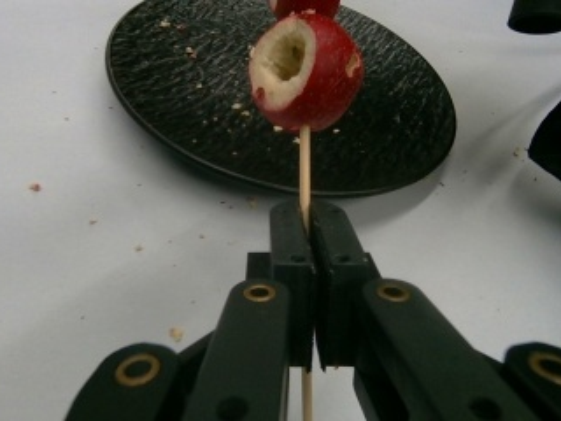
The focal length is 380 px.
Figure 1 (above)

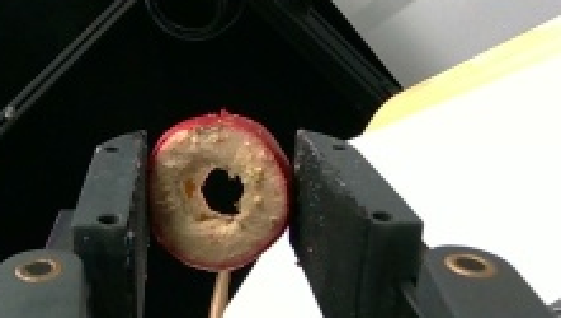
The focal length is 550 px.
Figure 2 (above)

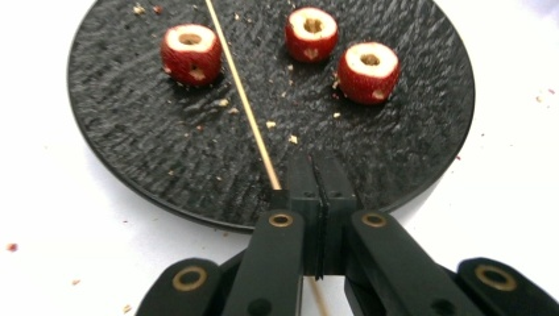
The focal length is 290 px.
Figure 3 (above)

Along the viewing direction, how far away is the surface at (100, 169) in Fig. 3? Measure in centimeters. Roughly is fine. 14cm
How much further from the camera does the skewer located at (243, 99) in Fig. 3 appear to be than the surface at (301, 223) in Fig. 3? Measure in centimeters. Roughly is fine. 8cm
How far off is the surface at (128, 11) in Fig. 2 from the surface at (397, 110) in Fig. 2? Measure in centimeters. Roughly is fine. 90cm
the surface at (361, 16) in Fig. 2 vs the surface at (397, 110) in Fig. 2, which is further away The surface at (361, 16) in Fig. 2
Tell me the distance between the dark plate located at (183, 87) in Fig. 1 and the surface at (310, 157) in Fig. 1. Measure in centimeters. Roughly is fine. 8cm
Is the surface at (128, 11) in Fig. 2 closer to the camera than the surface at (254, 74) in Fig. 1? No
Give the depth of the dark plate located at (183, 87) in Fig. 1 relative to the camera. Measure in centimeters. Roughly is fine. 21cm
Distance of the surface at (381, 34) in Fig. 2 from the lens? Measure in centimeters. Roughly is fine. 164cm
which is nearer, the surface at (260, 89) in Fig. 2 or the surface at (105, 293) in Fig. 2 The surface at (105, 293) in Fig. 2
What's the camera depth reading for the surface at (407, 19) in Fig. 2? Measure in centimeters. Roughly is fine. 157cm
